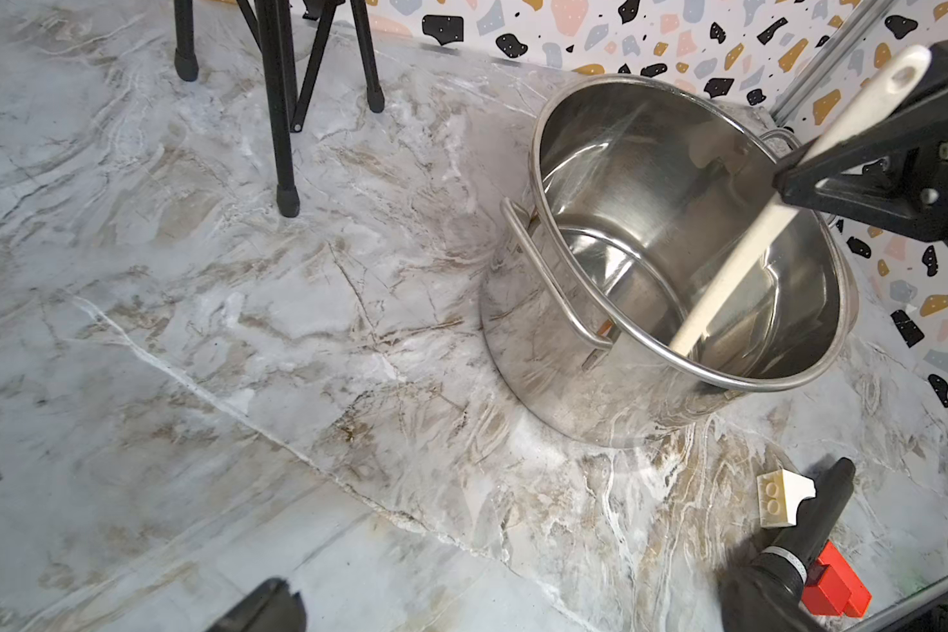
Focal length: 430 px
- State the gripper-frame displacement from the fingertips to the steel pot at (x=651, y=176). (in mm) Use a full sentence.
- The move that takes the tool tip to the steel pot at (x=651, y=176), in its own frame, is 139mm to the right, 39mm up and 401mm forward.
